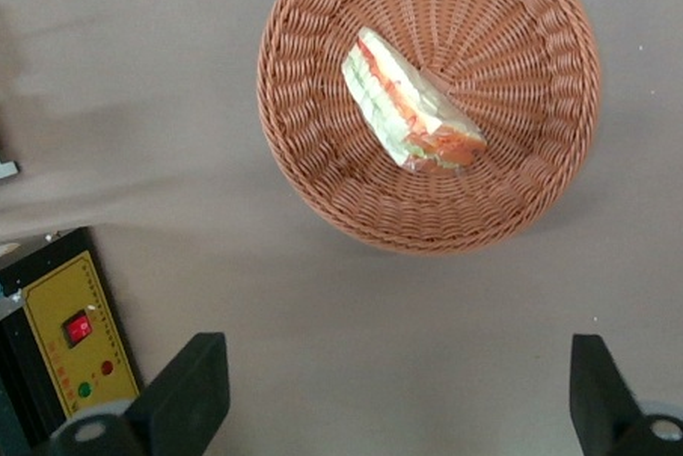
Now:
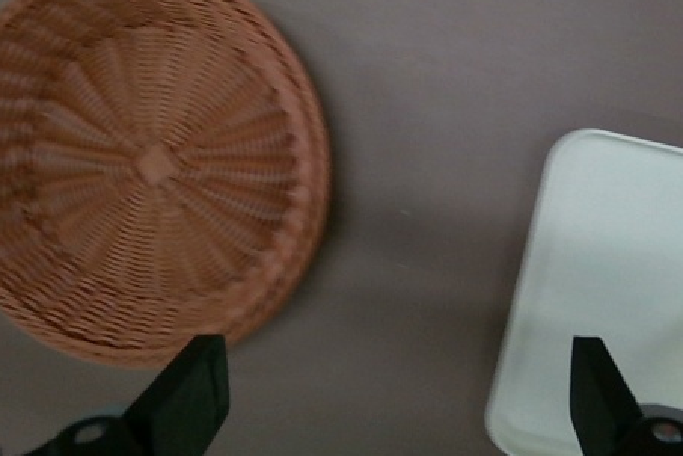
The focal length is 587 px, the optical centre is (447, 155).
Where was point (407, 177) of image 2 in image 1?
[634, 17]
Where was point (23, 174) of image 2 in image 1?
[325, 140]
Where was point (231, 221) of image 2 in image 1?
[507, 109]
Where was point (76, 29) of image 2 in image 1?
[326, 3]
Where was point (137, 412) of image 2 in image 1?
on the gripper
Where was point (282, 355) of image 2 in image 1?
[579, 201]
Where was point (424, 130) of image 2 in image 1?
out of view
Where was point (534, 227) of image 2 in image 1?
out of view
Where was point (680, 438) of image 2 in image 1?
on the gripper
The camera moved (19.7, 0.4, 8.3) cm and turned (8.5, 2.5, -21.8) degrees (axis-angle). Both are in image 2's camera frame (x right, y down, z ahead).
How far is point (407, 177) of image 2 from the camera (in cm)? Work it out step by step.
Match in image 1: (634, 17)
Lens distortion: small
Corrected for the turn = (634, 17) rotated by (-8.5, -2.5, 21.8) degrees = (625, 177)
Disparity in x = 625 - 407 = 218 px
Pixels from centre = 625 - 447 = 178 px
Depth = (focal length * move right - pixels from centre * move ahead) / disparity = (587 * 19.7 - 178 * 8.3) / 218 = (11563.9 - 1477.4) / 218 = 10086.5 / 218 = 46.3 cm
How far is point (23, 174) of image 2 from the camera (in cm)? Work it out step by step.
Match in image 1: (325, 140)
Lens distortion: small
Corrected for the turn = (325, 140) rotated by (-8.5, -2.5, 21.8) degrees = (296, 176)
Disparity in x = 296 - 23 = 273 px
Pixels from centre = 296 - 447 = -151 px
Depth = (focal length * move right - pixels from centre * move ahead) / disparity = (587 * 19.7 - (-151) * 8.3) / 273 = (11563.9 - (-1253.3)) / 273 = 12817.2 / 273 = 46.9 cm
